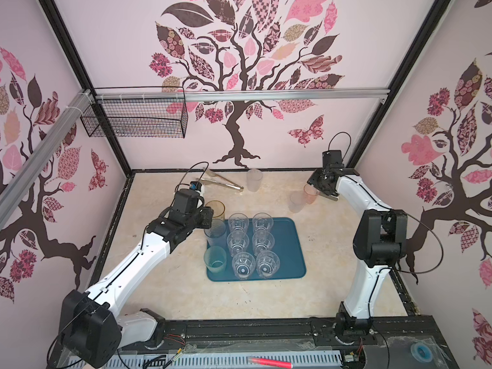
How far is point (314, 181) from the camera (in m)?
0.904
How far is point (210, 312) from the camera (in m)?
0.806
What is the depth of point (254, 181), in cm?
112.6
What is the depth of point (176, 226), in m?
0.572
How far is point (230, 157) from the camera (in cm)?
121.5
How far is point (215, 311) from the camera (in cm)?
80.8
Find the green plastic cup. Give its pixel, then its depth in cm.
(215, 257), 86.8 cm
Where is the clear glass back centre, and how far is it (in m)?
(267, 263), 0.898 m
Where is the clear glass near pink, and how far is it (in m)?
(238, 222), 1.008 m
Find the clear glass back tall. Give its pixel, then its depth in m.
(254, 176), 1.123 m
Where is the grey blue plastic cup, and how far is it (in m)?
(215, 236), 0.926 m
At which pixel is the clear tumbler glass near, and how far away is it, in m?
(261, 241), 0.942 m
